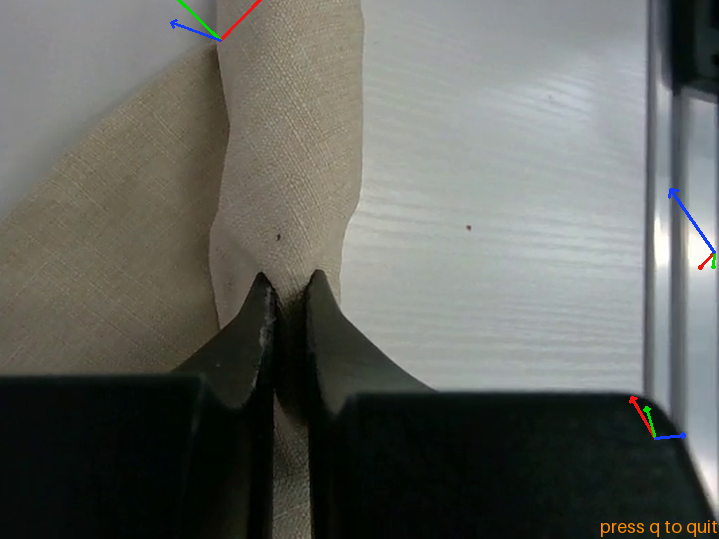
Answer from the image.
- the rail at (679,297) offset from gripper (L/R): right: 17.2 cm
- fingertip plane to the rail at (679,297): 4.0 cm
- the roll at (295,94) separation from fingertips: 5.3 cm
